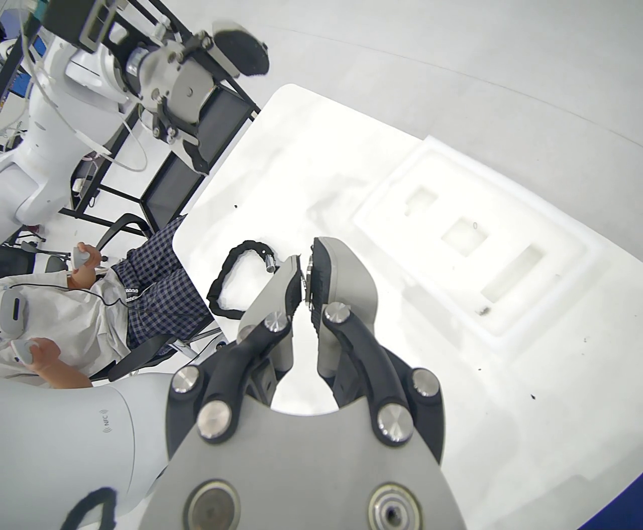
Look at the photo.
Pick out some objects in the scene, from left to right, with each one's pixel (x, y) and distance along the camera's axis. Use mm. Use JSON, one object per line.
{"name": "black metal shelf", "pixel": [90, 189], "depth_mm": 890}
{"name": "black office chair", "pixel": [145, 355], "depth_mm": 680}

